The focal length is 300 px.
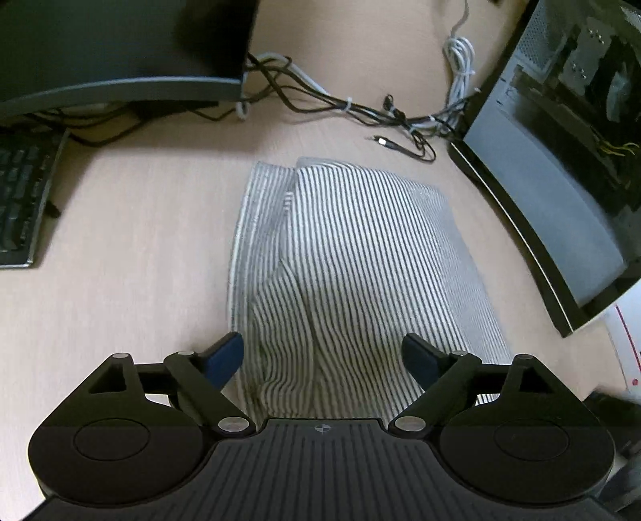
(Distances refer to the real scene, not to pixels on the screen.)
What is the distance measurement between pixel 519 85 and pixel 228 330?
1.571 feet

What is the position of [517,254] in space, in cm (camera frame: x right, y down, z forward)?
(26.4, -0.2, 34.4)

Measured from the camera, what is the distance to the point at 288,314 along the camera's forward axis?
171 millimetres

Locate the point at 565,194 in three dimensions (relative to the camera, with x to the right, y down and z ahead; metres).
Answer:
(0.296, -0.075, 0.268)

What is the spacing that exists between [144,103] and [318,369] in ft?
1.208

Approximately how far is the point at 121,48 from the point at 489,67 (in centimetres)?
54.4

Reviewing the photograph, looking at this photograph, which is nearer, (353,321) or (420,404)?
(420,404)

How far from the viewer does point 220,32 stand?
15.2 cm

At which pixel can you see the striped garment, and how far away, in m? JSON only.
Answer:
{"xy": [345, 257], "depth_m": 0.192}

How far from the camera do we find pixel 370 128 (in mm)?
428

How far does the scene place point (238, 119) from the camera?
1.118 ft

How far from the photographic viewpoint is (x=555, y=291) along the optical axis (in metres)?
0.282

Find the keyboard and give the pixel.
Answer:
[24, 200]

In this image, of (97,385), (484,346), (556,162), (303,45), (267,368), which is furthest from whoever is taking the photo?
(303,45)

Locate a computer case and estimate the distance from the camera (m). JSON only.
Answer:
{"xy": [561, 192], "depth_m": 0.275}

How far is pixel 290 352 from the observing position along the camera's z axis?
16.0 centimetres

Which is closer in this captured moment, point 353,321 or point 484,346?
point 353,321

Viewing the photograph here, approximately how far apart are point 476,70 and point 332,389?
530 millimetres

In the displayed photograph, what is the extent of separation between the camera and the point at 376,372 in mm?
156

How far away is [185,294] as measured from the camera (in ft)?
0.603

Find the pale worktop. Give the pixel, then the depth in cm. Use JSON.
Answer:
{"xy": [132, 241], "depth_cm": 19.5}
